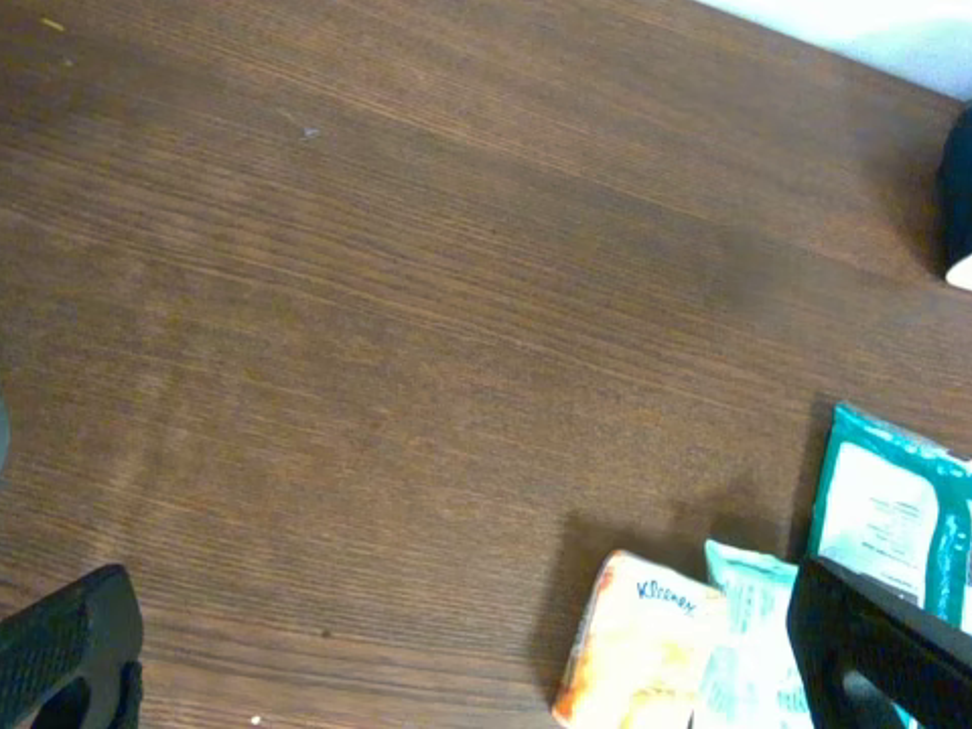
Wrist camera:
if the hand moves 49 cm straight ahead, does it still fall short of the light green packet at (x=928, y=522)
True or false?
false
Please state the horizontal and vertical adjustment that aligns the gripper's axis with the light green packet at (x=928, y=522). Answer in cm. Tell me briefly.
Move 24.1 cm right and 15.2 cm down.
